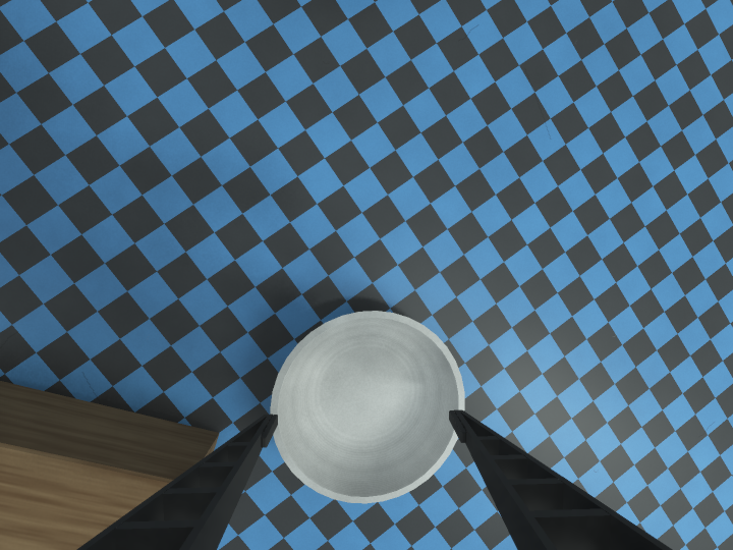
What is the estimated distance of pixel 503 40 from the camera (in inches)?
6.55

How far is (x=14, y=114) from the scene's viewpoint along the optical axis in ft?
0.46

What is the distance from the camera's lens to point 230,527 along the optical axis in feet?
0.53

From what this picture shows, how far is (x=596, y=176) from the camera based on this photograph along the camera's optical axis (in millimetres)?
176

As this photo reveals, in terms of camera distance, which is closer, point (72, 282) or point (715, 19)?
point (72, 282)

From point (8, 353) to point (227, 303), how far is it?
0.10 metres

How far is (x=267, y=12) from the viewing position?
15.2 centimetres

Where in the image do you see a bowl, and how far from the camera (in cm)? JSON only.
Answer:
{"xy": [367, 406], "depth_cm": 16.2}

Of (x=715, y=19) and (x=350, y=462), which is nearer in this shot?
(x=350, y=462)

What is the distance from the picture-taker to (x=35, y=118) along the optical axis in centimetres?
14.2

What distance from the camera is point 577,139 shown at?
17.4 centimetres

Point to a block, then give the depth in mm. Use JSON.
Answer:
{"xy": [81, 465], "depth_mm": 116}

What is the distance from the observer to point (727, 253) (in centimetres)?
18.8

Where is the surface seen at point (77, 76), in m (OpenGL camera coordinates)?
(-0.127, 0.087, -0.144)

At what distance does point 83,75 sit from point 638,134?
276 millimetres

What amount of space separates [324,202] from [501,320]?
0.364 ft

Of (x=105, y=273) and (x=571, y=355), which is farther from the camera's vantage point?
(x=571, y=355)

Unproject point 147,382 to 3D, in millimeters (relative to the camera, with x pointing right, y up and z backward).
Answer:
(-103, -50, -153)

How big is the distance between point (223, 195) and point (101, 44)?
0.270ft
